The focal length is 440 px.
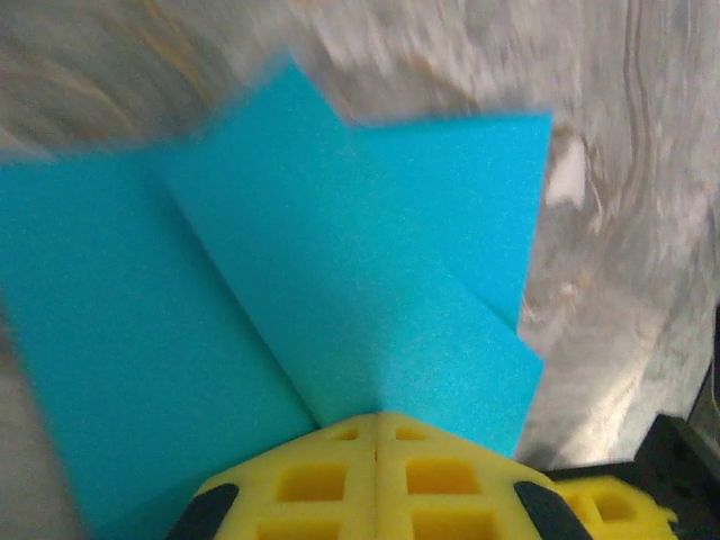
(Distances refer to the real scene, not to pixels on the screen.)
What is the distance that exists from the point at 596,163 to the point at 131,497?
0.436 ft

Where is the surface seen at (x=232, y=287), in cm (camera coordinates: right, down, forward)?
(-1.8, 0.2, 6.1)

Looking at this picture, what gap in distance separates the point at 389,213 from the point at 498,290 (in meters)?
0.041

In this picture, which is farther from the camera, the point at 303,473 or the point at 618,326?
the point at 618,326

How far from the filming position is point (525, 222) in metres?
0.097

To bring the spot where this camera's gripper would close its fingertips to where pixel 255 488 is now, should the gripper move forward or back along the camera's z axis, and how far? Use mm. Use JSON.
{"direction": "back", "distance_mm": 30}

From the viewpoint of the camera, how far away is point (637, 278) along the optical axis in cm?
17.6

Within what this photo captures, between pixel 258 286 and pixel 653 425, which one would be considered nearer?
pixel 258 286

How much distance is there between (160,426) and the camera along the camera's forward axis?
0.061 m

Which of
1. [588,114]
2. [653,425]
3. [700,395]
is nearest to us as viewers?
[588,114]

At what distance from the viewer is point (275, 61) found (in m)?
0.058

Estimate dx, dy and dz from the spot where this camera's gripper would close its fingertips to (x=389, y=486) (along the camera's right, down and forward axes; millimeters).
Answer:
(2, -4, -30)

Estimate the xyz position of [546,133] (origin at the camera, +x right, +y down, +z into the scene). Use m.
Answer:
(0.038, -0.029, 0.093)

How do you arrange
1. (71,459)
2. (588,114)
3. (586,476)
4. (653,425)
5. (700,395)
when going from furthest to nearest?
(700,395), (653,425), (586,476), (588,114), (71,459)

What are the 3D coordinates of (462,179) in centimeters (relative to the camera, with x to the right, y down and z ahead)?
(1.8, -1.7, 8.1)

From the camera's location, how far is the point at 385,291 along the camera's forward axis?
75 millimetres

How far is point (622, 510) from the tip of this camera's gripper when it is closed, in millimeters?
91

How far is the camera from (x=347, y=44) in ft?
0.209

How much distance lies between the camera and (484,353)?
0.320 feet

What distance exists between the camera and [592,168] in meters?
0.124

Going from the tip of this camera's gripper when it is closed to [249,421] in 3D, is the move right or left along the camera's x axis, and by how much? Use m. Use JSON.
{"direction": "left", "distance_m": 0.020}

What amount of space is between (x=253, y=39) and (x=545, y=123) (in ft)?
0.208

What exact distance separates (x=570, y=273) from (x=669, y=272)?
0.348 feet

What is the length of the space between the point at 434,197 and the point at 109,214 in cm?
5.0

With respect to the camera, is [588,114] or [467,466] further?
[588,114]

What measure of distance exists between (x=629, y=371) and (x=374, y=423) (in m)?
0.178

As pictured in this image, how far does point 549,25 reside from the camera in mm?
93
